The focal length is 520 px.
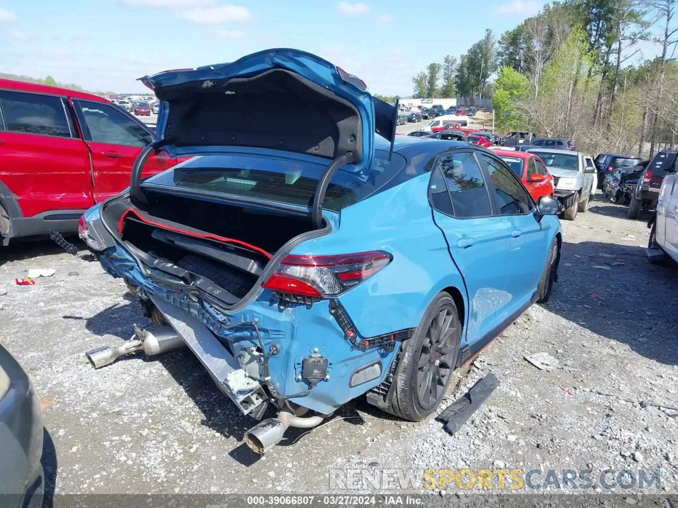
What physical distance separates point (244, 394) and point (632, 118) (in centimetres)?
4171

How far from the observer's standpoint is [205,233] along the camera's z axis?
312cm

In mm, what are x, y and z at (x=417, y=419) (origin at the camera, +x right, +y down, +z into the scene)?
(488, 1032, 3244)

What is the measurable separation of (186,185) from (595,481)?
302 cm

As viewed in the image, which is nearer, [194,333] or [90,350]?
[194,333]

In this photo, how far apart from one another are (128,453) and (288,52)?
93.4 inches

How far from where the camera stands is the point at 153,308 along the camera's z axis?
13.5 feet

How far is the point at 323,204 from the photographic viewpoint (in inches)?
108

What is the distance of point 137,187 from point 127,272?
0.61 meters

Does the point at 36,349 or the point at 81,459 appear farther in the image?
the point at 36,349

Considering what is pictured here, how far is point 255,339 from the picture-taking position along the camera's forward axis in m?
2.54

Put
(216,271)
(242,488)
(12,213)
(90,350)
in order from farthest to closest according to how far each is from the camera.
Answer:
(12,213) → (90,350) → (216,271) → (242,488)

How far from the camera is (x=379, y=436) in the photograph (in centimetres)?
319

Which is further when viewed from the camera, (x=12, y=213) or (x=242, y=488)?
(x=12, y=213)

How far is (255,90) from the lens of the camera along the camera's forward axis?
2934mm

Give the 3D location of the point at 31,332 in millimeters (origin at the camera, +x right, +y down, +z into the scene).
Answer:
(-2659, 680, 4523)

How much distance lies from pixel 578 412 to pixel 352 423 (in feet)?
5.18

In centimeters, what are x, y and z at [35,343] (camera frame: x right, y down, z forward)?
(-250, 74, 430)

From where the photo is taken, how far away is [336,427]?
3266mm

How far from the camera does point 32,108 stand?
6.38 m

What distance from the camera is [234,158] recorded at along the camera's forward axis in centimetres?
357

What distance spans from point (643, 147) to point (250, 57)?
46281 mm

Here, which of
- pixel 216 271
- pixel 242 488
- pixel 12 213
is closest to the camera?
pixel 242 488
